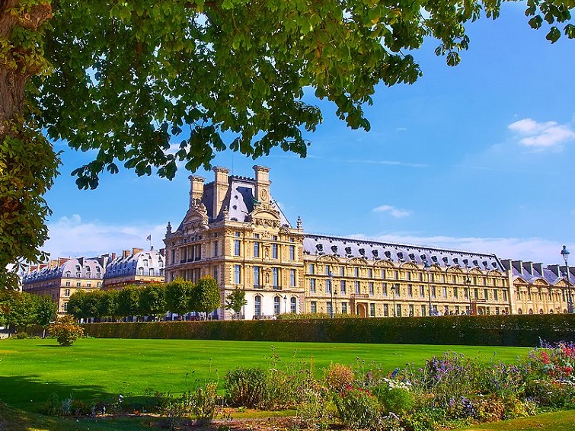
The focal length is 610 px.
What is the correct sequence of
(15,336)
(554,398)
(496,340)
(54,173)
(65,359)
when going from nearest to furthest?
(54,173)
(554,398)
(65,359)
(496,340)
(15,336)

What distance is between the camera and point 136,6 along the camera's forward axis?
7.65 metres

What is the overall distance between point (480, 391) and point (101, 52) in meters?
8.58

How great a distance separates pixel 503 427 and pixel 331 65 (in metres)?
5.63

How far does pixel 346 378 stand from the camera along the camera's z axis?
10222mm

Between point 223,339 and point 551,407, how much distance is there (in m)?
40.1

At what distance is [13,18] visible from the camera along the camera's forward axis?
6695 millimetres

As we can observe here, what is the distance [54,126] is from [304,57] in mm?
4961

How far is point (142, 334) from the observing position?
181 feet

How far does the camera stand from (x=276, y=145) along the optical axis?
983 centimetres

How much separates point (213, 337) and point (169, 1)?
4438cm

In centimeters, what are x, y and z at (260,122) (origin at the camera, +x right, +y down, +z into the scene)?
(-41, -142, 928)

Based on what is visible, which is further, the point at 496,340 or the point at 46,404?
the point at 496,340

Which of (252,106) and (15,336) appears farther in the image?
(15,336)

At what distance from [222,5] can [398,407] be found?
603cm

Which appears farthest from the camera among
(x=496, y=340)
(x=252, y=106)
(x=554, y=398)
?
(x=496, y=340)

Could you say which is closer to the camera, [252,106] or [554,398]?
[252,106]

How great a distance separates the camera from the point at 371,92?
8779 mm

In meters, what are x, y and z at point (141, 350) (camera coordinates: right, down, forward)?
(-6.83, 6.29, 28.29)

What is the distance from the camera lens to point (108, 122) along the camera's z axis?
31.4 ft

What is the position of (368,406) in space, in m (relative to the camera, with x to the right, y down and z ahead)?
(1.13, 2.67, 8.72)

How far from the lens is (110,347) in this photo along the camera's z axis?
3149cm

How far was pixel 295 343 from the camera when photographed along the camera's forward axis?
3969 cm
